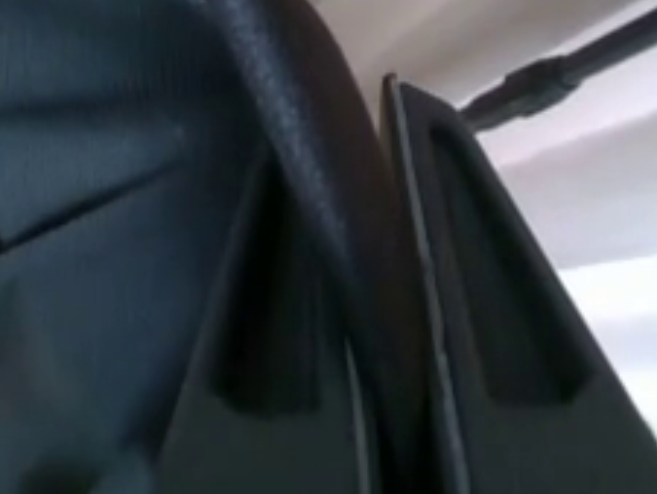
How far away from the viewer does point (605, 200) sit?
99.7cm

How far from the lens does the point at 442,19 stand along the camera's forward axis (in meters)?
1.032

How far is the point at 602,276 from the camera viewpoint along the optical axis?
1051mm

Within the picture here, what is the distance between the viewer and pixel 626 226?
3.217 feet

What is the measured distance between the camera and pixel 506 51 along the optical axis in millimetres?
934

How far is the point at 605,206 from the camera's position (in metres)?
1.000

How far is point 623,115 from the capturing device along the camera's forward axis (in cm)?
94.6

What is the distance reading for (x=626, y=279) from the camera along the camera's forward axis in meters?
1.025

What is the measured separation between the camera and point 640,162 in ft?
3.081
